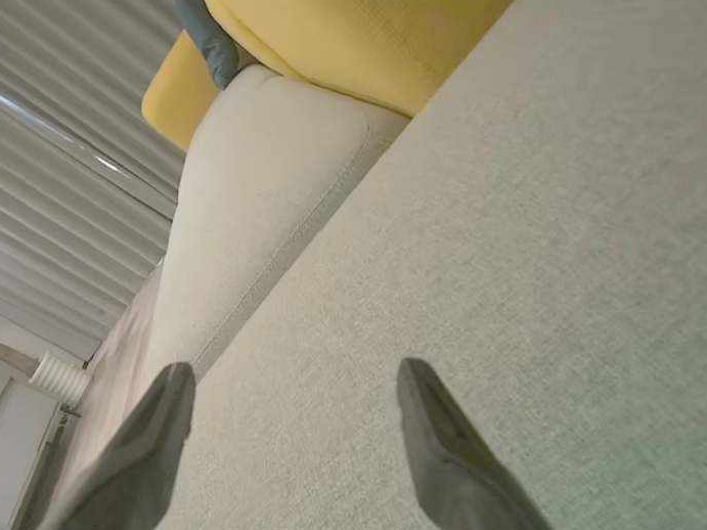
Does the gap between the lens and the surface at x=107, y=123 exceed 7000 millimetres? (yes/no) No.
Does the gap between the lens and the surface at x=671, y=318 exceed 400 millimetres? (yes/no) No.
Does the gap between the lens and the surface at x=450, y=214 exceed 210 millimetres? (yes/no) Yes.
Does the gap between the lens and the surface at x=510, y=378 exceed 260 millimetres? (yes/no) No.
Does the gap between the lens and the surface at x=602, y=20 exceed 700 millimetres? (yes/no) No.
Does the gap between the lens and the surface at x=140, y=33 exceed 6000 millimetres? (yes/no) No.
